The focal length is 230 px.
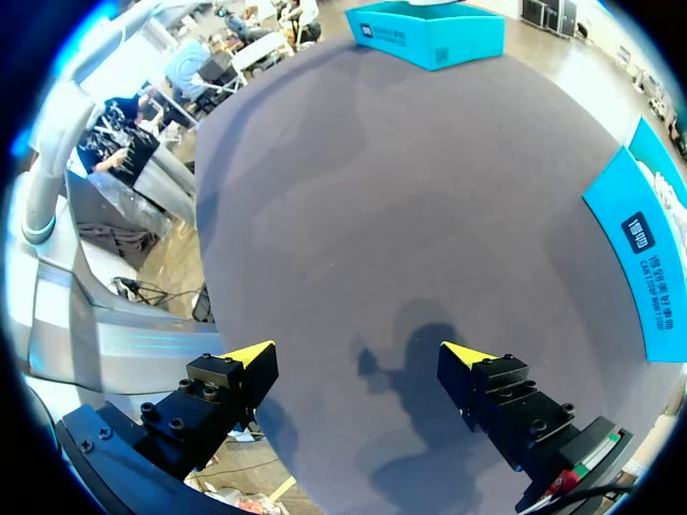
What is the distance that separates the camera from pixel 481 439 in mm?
191

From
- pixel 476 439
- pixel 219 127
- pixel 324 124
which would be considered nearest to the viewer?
pixel 476 439

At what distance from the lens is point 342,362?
0.877 feet

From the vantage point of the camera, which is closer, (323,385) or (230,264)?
(323,385)

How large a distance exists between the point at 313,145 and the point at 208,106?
405.1cm

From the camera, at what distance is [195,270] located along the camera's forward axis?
145.5 centimetres

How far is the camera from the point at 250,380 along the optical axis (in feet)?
0.263

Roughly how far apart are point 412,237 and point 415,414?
0.741 feet

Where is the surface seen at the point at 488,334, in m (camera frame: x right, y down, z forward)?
(0.155, 0.084, 0.228)

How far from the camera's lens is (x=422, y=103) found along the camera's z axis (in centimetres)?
33.5

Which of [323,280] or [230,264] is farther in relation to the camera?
[230,264]

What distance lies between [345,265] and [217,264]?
260 millimetres

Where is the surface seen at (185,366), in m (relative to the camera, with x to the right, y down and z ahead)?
(-0.481, 0.285, 0.440)

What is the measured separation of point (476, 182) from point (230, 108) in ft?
2.640

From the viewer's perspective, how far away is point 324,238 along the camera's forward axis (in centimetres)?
31.6

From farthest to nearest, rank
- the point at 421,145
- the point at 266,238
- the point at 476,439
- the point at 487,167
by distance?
the point at 266,238 → the point at 421,145 → the point at 487,167 → the point at 476,439

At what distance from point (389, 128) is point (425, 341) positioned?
0.339 metres

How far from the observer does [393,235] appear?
29.0 centimetres

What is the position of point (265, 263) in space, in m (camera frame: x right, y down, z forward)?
(-0.146, -0.001, 0.335)

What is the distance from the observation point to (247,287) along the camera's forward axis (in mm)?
335

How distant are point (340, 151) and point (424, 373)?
0.357 metres

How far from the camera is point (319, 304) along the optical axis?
29.4 centimetres

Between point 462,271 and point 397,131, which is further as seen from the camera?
point 397,131
